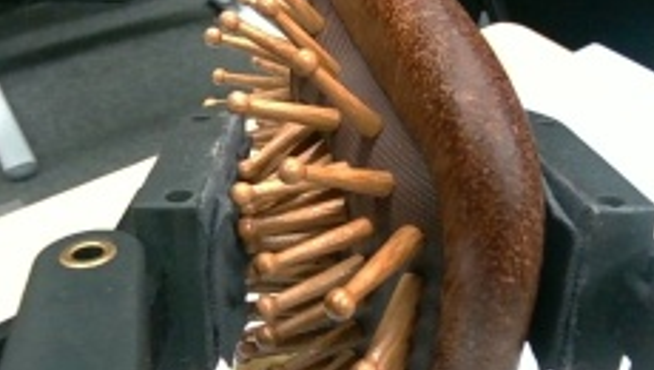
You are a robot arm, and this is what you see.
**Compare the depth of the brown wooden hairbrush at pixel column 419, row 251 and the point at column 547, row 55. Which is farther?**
point at column 547, row 55

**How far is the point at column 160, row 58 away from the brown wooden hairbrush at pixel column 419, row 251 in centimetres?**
172.1

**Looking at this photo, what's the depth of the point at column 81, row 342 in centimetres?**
6.1

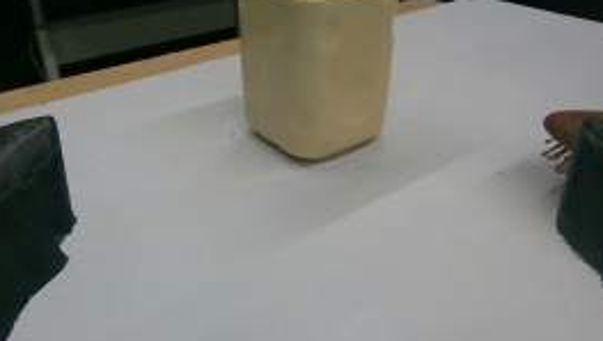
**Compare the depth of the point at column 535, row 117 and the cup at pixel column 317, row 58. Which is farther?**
point at column 535, row 117

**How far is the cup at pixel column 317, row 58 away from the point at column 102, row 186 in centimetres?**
15.6

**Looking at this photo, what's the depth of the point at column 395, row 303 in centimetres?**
23.4

